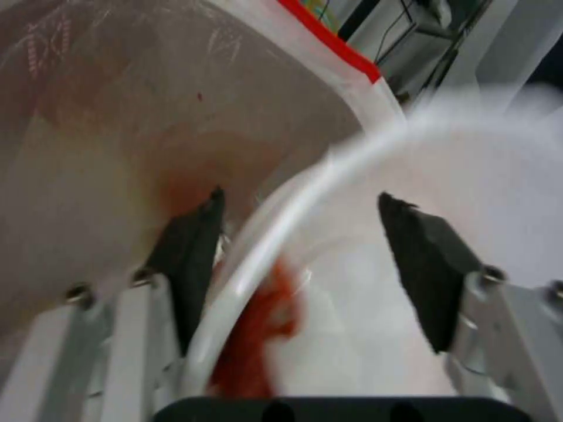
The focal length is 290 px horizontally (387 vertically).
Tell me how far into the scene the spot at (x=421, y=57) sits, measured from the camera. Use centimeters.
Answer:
Roughly 194.7 cm
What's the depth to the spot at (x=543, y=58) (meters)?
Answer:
Roughly 1.062 m
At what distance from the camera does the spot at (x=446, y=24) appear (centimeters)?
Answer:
Roughly 168.7 cm
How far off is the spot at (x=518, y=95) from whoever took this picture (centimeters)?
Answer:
Roughly 114.3 cm
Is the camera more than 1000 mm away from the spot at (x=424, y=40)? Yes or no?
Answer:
Yes
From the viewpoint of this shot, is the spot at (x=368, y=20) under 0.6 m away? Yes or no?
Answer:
No
